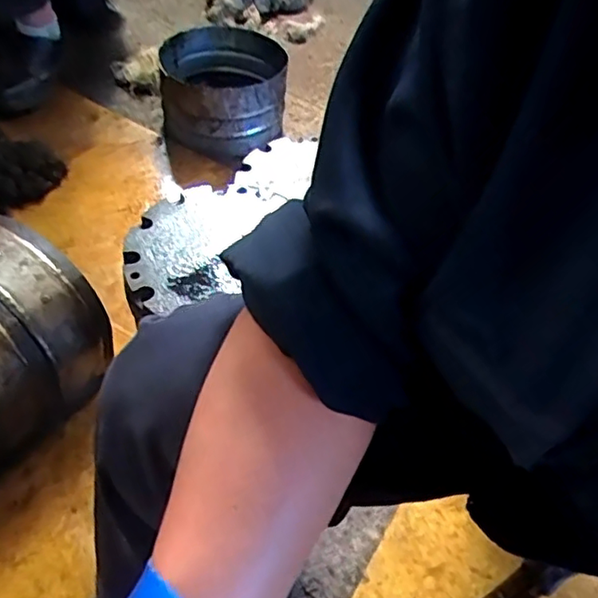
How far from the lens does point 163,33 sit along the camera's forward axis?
3.395ft

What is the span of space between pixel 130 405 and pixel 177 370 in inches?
1.21

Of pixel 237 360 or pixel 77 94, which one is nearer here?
pixel 237 360

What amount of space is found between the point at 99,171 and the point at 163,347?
747mm

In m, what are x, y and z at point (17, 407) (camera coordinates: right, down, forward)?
(-0.314, 0.120, 0.677)

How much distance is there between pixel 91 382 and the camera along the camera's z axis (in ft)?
2.54

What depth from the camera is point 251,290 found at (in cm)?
27.8

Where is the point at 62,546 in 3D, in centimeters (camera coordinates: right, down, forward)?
(-27.2, 28.5, 69.9)

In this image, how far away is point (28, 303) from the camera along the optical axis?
67.0cm

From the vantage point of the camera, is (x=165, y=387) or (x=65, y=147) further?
(x=65, y=147)

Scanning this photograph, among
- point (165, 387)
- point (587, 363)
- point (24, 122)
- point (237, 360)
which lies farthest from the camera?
point (24, 122)

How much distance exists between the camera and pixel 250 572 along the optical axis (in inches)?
10.10

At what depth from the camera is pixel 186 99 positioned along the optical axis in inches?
36.96

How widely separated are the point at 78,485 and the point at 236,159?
577mm

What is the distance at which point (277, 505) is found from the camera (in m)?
0.26

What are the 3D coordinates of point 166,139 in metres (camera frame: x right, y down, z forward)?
(-0.224, -0.269, 1.026)

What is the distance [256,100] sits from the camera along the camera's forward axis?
0.97 m

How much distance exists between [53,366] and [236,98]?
0.50 m

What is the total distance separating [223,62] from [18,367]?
0.61 metres

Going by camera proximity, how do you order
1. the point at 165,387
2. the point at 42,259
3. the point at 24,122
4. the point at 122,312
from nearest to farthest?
1. the point at 165,387
2. the point at 42,259
3. the point at 122,312
4. the point at 24,122

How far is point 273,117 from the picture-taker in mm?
1006

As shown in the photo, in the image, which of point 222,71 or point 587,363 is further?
point 222,71
